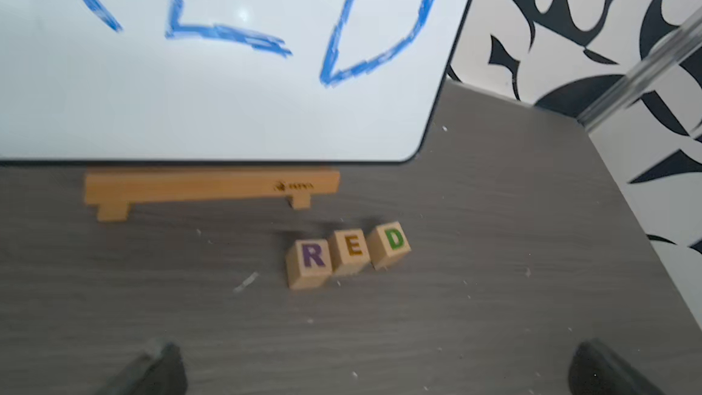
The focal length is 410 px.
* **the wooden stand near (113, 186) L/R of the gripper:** left
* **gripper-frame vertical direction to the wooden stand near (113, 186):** down
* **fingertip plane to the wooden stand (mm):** 175
